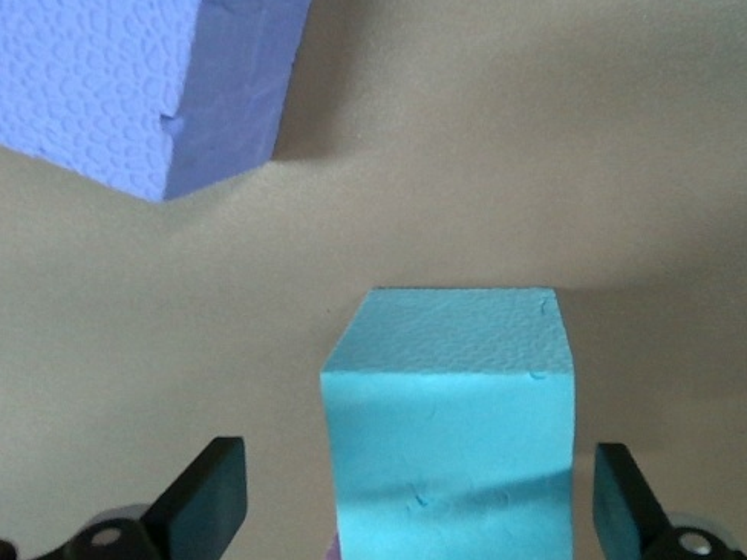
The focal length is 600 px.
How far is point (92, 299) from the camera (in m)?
0.203
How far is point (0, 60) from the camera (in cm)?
12.2
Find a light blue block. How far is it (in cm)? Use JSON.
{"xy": [447, 386], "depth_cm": 13.4}
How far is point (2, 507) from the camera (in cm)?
23.0
